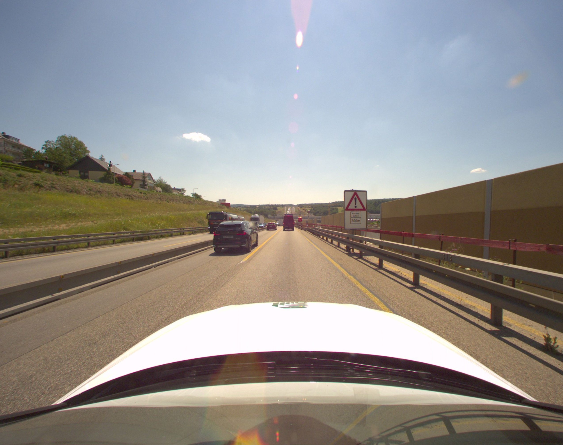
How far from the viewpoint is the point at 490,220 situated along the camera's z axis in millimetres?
8252

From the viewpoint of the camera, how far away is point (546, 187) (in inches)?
250

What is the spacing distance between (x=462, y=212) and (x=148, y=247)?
691 inches

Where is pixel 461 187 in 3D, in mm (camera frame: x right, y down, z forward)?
(8265, -1555, 9591)

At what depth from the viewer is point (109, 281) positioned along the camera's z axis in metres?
5.77

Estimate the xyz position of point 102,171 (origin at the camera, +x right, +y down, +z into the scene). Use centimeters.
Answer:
(-5369, -1510, 6616)

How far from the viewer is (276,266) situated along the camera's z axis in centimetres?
748

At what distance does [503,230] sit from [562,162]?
267 centimetres

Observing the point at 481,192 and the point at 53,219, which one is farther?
the point at 53,219

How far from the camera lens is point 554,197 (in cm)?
619

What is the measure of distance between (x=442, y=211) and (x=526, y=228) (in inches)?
156

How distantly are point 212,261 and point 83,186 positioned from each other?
50.6 meters

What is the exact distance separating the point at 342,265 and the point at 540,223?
6252mm

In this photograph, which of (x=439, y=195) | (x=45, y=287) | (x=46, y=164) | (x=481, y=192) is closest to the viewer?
(x=45, y=287)

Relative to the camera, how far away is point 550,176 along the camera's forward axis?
6.28 meters

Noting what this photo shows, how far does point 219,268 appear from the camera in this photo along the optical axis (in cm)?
719

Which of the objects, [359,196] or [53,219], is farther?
[53,219]

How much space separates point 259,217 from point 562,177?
212 ft

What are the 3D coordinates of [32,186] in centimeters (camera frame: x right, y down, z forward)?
(-3726, -530, 3331)

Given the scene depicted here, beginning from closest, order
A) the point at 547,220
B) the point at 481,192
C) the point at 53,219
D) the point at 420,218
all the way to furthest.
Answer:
the point at 547,220
the point at 481,192
the point at 420,218
the point at 53,219

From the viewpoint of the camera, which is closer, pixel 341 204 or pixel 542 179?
pixel 542 179

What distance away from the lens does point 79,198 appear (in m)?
37.5

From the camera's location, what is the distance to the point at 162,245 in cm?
1549
